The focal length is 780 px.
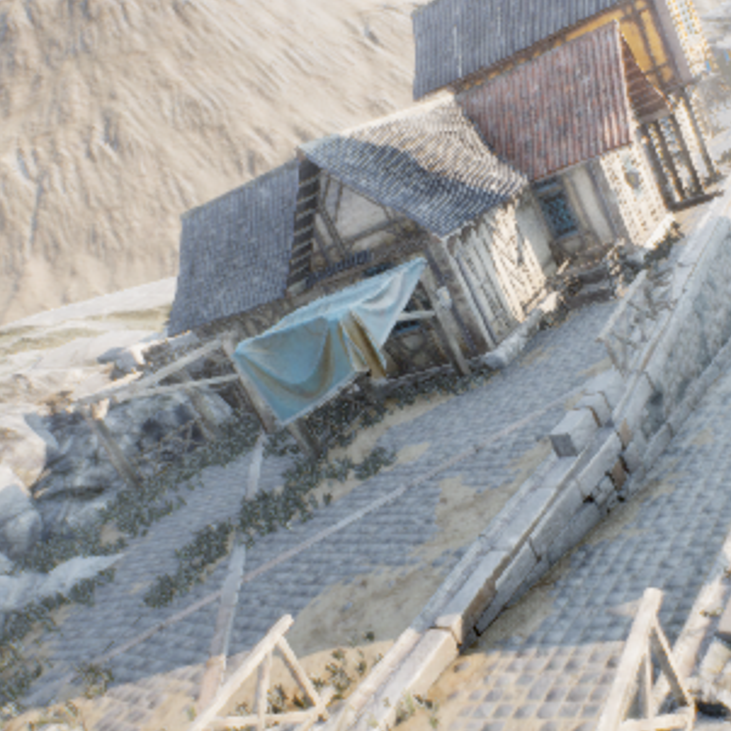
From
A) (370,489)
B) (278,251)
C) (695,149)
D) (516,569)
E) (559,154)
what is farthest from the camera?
(695,149)

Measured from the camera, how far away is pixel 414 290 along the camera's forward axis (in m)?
17.5

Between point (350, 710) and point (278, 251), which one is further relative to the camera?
point (278, 251)

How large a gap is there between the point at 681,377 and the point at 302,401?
26.1ft

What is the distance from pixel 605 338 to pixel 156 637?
350 inches

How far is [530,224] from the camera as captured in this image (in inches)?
832

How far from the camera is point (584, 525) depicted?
11302 millimetres

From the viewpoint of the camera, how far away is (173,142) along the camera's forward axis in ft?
269

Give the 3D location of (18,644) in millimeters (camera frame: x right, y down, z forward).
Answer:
(-6148, 5085, 16270)

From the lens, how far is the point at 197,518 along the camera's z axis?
18.6 m

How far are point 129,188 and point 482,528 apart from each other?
245 feet

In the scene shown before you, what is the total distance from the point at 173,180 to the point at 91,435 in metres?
57.4

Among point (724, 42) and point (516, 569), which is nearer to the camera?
point (516, 569)

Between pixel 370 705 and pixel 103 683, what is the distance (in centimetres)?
550

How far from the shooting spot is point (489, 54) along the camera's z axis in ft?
83.3

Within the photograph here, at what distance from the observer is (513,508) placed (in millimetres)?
11440

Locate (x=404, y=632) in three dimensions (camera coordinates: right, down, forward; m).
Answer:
(0.57, 3.27, 9.88)

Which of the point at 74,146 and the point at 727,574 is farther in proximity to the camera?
the point at 74,146

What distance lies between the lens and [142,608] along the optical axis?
49.9ft

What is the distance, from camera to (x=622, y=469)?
1215cm

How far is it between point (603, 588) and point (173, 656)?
6784 millimetres

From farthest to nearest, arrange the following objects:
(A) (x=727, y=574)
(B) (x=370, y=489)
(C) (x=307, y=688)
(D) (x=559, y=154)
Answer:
(D) (x=559, y=154)
(B) (x=370, y=489)
(C) (x=307, y=688)
(A) (x=727, y=574)

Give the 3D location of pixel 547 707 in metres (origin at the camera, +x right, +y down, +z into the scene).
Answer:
(1.83, 3.35, 7.63)
